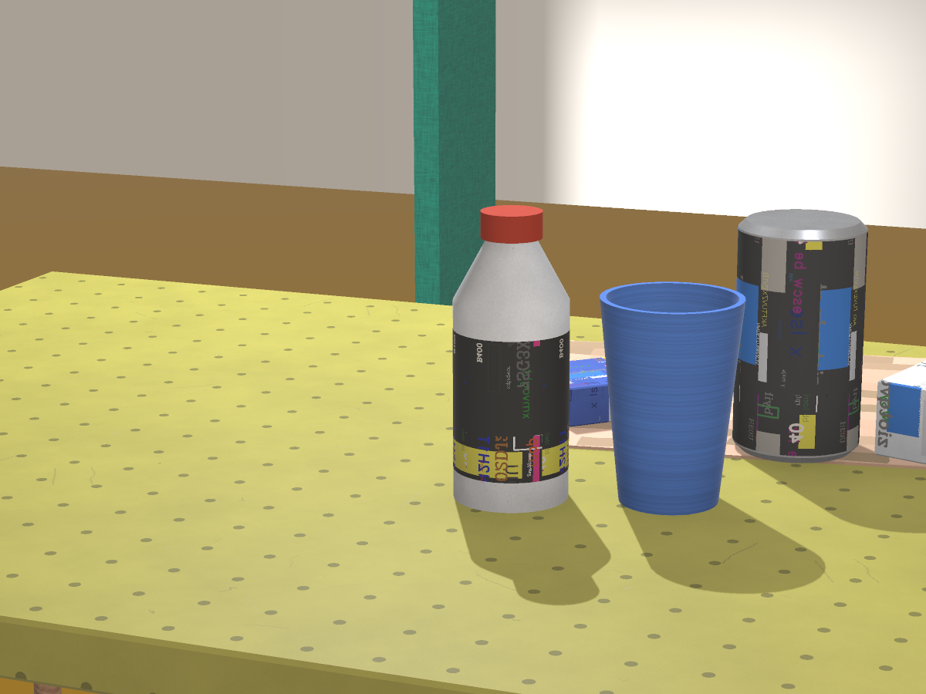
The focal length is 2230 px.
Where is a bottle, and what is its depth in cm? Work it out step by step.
Location: (511, 371)
Opposite edges: (511, 205), (511, 512)
Span in the image = 512 - 205 = 307 px
True span ≈ 14.8 cm
Depth = focal length · true span / span in the image = 2230 · 14.8 / 307 = 107.5 cm
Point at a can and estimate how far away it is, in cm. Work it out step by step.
Location: (800, 335)
Opposite edges: (796, 463), (803, 209)
Span in the image = √((803 - 796)² + (463 - 209)²) = 254 px
True span ≈ 13.2 cm
Depth = focal length · true span / span in the image = 2230 · 13.2 / 254 = 115.9 cm
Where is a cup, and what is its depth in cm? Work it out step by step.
Location: (670, 390)
Opposite edges: (672, 282), (672, 514)
Span in the image = 514 - 282 = 232 px
True span ≈ 11.7 cm
Depth = focal length · true span / span in the image = 2230 · 11.7 / 232 = 112.5 cm
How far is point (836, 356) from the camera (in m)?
1.135
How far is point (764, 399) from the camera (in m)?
1.144
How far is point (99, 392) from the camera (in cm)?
129.4
